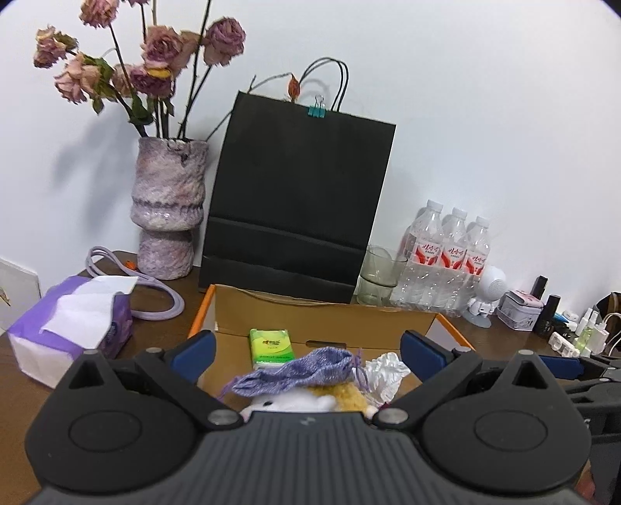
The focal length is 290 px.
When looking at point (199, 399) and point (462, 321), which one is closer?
point (199, 399)

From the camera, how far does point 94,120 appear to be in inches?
17.84

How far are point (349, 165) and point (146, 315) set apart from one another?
1.185 ft

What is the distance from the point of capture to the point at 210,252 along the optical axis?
442 millimetres

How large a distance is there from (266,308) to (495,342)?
0.48m

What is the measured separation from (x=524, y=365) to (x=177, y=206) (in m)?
0.46

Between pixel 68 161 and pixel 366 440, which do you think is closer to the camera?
pixel 366 440

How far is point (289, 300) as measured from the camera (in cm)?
36.6

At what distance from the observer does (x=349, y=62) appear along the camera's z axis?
44.6cm

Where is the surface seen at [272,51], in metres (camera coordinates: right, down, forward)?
(-0.067, -0.388, 0.433)

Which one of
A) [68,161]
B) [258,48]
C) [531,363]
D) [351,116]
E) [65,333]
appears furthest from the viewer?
[68,161]

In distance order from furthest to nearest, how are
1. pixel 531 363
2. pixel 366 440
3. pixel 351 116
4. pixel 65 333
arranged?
pixel 351 116 → pixel 65 333 → pixel 531 363 → pixel 366 440

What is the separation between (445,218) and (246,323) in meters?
0.44

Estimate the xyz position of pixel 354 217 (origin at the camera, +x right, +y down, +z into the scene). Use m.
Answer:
(0.070, -0.066, 0.431)

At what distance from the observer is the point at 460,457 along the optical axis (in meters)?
0.04

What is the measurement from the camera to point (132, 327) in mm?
317

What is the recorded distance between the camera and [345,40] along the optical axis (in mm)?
429

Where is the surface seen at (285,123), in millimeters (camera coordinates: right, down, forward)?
(-34, -207, 400)

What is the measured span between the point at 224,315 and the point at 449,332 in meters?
0.31

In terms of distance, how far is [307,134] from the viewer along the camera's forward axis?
40.6 centimetres

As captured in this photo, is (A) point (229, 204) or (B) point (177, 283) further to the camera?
(B) point (177, 283)

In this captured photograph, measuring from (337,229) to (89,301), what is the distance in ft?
1.14

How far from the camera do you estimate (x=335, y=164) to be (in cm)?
41.4
